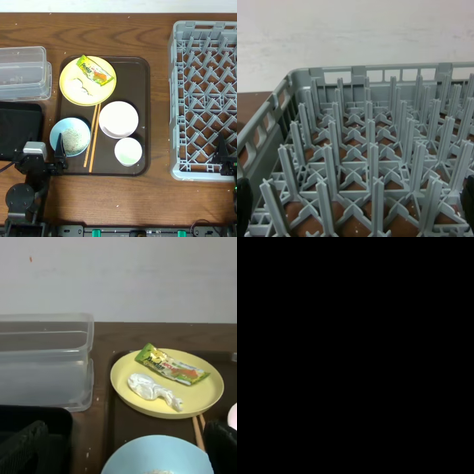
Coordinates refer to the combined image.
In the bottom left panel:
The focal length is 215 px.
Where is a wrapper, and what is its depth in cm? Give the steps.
Pixel: (172, 366)
Edges: (140, 352), (199, 381)
Size in the image = sqrt((199 - 140)**2 + (381 - 352)**2) = 66 px
Physical size ~ 12.3 cm
Depth = focal length * physical size / size in the image = 215 * 12.3 / 66 = 40.1 cm
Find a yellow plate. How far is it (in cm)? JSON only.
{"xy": [202, 393], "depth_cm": 35.1}
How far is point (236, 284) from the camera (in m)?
0.568
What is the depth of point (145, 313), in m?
0.599
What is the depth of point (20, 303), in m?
0.567
